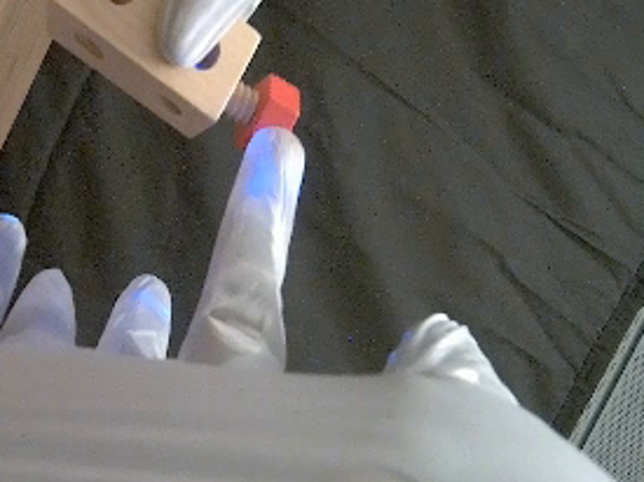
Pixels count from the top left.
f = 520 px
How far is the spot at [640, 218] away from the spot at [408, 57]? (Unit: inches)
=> 14.6 in
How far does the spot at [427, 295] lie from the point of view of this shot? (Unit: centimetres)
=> 72.4 cm
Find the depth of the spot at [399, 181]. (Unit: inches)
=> 27.7 in
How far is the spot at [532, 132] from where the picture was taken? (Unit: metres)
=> 0.768 m
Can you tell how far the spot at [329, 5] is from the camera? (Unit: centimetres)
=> 66.3 cm
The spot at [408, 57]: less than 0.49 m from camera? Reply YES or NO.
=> NO
